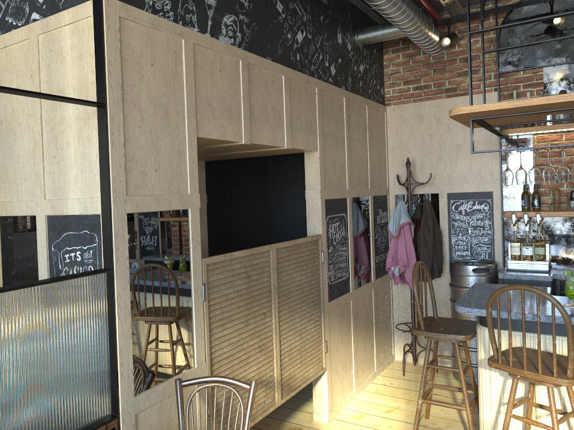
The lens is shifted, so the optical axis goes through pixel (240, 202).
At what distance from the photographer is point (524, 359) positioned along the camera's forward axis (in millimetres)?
2504

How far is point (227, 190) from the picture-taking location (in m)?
5.24

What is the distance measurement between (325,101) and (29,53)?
7.13 ft

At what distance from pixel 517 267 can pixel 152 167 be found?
11.2 ft

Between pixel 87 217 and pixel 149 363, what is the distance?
0.69m

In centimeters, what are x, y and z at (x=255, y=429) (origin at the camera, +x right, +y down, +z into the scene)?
(12, 165, 357)

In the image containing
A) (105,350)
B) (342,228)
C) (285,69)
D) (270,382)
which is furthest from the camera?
(342,228)

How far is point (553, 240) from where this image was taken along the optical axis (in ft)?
13.6

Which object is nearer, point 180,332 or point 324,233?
point 180,332

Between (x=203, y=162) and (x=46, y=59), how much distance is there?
2056 mm

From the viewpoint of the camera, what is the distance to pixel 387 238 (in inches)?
190

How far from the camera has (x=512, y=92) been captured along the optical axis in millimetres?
4290

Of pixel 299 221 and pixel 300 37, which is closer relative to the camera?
pixel 300 37

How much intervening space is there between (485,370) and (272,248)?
1507mm

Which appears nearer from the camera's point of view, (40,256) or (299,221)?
(40,256)

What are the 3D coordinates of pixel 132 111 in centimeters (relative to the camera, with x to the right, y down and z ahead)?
(-46, -38, 209)

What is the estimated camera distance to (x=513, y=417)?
2.62 meters

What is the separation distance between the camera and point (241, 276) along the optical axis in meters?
2.74

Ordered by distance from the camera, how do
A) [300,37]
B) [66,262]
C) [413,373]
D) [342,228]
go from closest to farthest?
1. [66,262]
2. [300,37]
3. [342,228]
4. [413,373]

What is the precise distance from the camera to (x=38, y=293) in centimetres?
175

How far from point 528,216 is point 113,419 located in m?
3.67

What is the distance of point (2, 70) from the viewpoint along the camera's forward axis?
2409 millimetres

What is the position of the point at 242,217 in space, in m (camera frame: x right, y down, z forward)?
(0.03, 0.16, 5.21)
